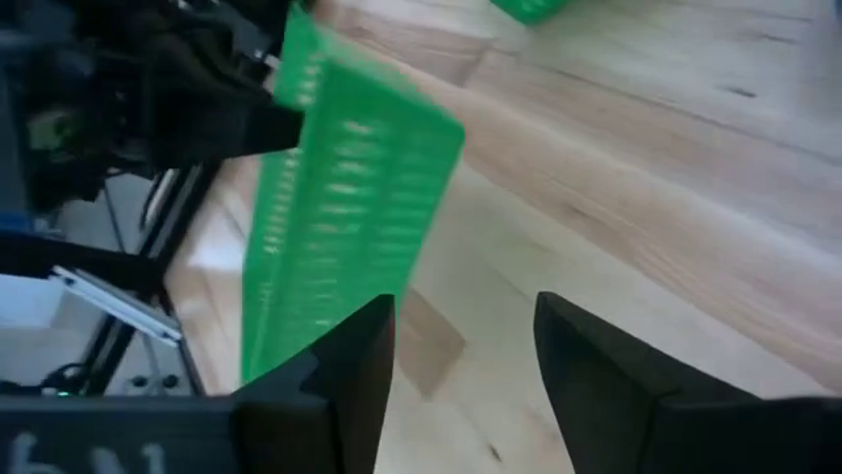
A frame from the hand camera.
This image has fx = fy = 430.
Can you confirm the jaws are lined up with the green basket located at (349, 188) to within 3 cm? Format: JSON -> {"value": false}
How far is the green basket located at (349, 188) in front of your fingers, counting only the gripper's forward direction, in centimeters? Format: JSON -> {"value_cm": 4.1}
